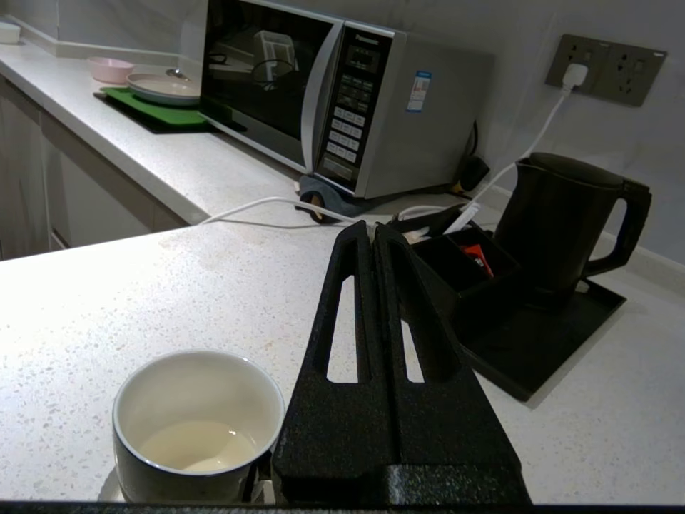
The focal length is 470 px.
pixel (227, 130) vs pixel (390, 63) nearer: pixel (390, 63)
camera range to pixel (318, 145): 0.789 metres
pixel (60, 68) → pixel (227, 130) length: 0.663 metres
